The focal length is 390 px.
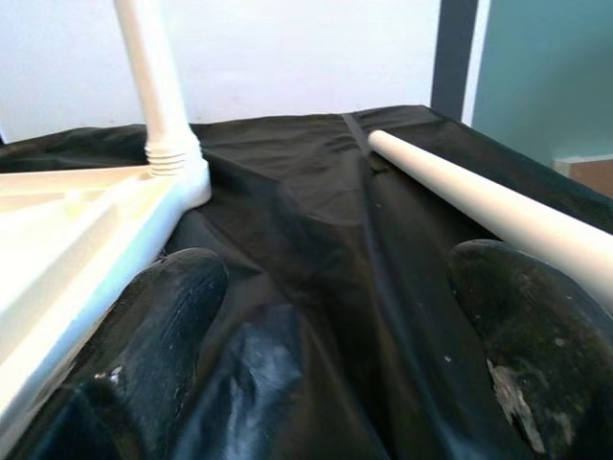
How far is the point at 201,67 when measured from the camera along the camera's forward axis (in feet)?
2.06

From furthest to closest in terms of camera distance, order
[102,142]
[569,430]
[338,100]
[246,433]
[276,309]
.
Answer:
[338,100] > [102,142] > [276,309] > [246,433] > [569,430]

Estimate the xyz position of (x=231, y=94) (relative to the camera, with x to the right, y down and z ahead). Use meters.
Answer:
(-0.128, -0.221, 0.647)

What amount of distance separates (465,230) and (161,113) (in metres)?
0.25

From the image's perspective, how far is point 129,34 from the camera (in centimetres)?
29.8

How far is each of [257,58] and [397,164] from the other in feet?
1.30

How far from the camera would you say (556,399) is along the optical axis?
2.53 inches

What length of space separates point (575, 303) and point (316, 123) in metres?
0.51

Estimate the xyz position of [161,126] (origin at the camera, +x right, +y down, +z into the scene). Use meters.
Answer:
(-0.121, -0.083, 0.319)

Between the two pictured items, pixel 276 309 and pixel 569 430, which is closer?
pixel 569 430

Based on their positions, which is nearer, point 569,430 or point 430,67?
point 569,430

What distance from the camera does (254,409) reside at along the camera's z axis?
0.14m

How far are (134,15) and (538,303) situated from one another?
0.33m

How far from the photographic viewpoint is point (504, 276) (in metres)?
0.08

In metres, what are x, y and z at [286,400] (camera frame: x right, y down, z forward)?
(-0.008, 0.069, 0.153)

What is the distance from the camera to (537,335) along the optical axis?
67 millimetres

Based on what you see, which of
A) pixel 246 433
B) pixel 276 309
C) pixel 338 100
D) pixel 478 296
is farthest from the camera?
pixel 338 100

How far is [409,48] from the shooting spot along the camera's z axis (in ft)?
2.18

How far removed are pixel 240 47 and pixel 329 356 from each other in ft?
1.91

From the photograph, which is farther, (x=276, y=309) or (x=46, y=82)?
(x=46, y=82)

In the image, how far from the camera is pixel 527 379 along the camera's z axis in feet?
0.23

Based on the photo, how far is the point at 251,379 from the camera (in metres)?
0.15

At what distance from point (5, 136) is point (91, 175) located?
1.606 feet
